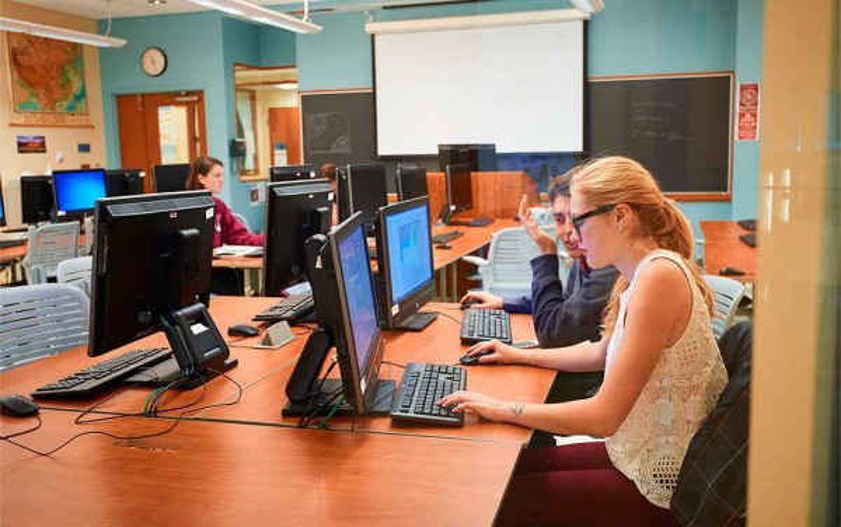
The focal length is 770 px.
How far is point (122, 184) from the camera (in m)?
7.352
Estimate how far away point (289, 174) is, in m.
5.387
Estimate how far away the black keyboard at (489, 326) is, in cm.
260.2
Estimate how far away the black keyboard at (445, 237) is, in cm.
563.3
